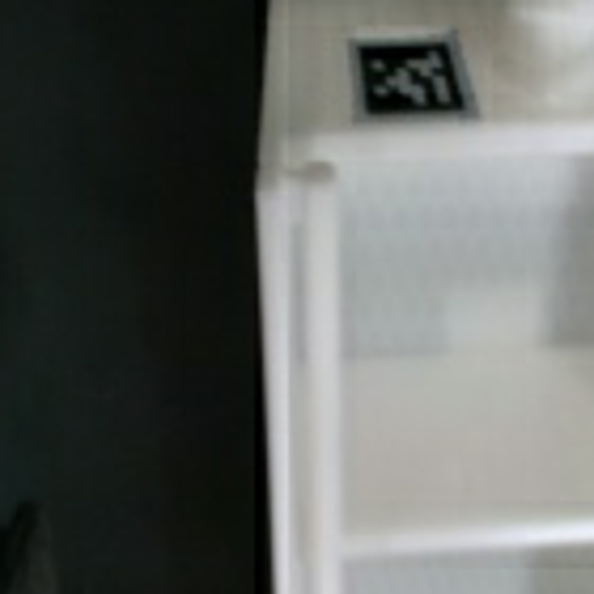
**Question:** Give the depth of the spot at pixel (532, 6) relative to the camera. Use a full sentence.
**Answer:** The camera is separated from the spot at pixel (532, 6) by 4.9 inches.

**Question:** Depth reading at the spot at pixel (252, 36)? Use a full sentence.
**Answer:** The range from the camera to the spot at pixel (252, 36) is 6.5 inches.

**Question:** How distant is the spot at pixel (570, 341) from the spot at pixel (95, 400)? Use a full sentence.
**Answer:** The real-world distance between the spot at pixel (95, 400) and the spot at pixel (570, 341) is approximately 5.4 inches.

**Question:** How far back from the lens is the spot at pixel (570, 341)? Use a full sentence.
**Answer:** The spot at pixel (570, 341) has a depth from the camera of 7.5 inches.

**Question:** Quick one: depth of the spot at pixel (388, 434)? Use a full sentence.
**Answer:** The picture puts the spot at pixel (388, 434) at a depth of 7.1 inches.

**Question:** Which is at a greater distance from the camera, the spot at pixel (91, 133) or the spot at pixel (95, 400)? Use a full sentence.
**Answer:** Of the two, the spot at pixel (91, 133) and the spot at pixel (95, 400), the farther is the spot at pixel (95, 400).

